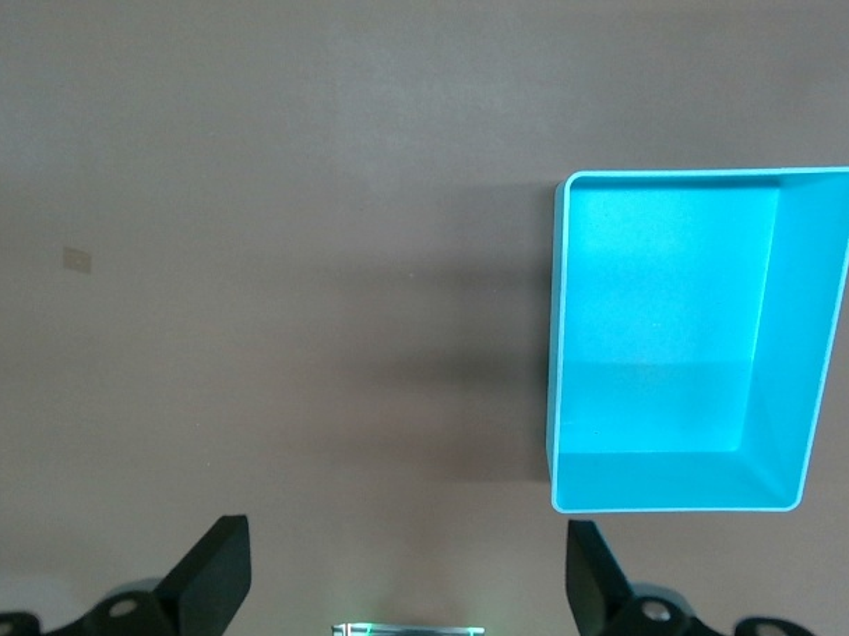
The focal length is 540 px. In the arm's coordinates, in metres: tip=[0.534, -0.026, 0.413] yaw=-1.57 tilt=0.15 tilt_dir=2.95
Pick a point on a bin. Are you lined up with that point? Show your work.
Bin: pixel (556, 349)
Where the gripper would land: (446, 289)
Gap right in the picture ≈ 0.103 m
Gap up in the picture ≈ -0.042 m
Picture right, in the arm's axes = (cos(yaw), sin(yaw)) = (cos(-1.57), sin(-1.57)) = (0.001, -1.000)
Picture up, in the arm's axes = (-sin(yaw), cos(yaw)) = (1.000, 0.001)
Move = gap right × picture right + gap up × picture up = 0.103 × (0.001, -1.000) + (-0.042) × (1.000, 0.001) = (-0.042, -0.103) m
New position = tip + move = (0.534, -0.026) + (-0.042, -0.103) = (0.492, -0.129) m
Length of the move = √((-0.042)² + (-0.103)²) = 0.111 m
Lined up (within 0.02 m)? 0.111 ≥ 0.02, so no
